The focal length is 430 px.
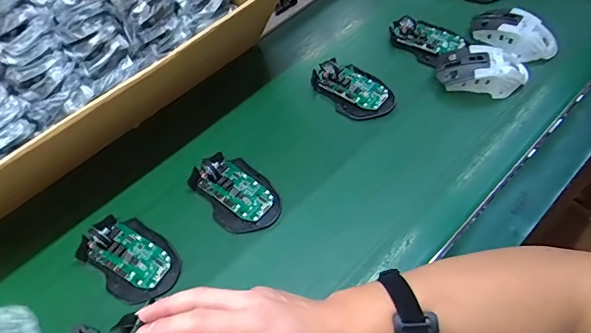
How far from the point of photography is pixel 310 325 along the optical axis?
338mm

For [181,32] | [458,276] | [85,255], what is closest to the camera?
[458,276]

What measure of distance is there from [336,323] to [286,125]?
342mm

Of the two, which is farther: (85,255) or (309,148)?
(309,148)

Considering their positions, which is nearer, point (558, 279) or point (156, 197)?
point (558, 279)

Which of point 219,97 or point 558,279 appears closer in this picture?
point 558,279

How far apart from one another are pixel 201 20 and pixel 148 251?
0.311 metres

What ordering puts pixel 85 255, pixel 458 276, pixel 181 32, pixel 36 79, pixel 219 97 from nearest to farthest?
pixel 458 276 < pixel 85 255 < pixel 36 79 < pixel 181 32 < pixel 219 97

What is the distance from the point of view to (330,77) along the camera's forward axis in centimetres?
56.7

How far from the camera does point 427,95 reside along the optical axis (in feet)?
1.771

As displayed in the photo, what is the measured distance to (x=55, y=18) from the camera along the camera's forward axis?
52.6cm

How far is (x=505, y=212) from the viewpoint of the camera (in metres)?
0.459

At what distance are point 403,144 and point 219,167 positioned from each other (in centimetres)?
22.8

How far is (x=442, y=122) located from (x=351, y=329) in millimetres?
288

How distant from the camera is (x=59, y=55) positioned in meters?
0.525

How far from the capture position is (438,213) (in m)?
0.527

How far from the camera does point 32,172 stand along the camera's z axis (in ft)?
1.716

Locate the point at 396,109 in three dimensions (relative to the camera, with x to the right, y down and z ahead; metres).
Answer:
(0.127, -0.072, 0.535)

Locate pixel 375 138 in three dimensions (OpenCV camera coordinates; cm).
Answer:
(10.2, -3.6, 54.3)

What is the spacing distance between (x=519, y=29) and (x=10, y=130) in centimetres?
64.0

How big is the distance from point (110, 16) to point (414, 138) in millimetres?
407

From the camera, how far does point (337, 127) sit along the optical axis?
0.573 meters

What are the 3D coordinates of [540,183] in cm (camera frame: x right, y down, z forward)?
(27.5, 1.9, 47.2)
